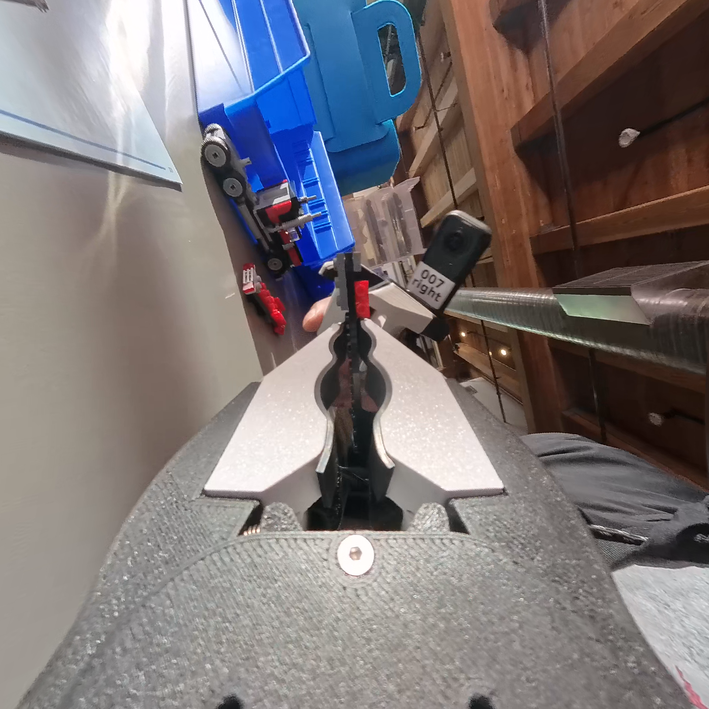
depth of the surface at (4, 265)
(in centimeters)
7.5
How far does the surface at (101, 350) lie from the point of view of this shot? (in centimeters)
9.5
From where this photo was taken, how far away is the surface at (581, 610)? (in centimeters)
4.7
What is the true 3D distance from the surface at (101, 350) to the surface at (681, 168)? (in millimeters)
3504
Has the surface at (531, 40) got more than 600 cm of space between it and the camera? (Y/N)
N.
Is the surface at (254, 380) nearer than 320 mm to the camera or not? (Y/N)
Y.
